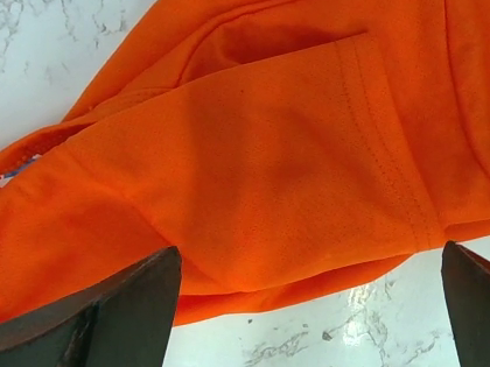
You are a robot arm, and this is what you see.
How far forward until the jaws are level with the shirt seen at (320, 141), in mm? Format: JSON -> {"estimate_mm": 62}
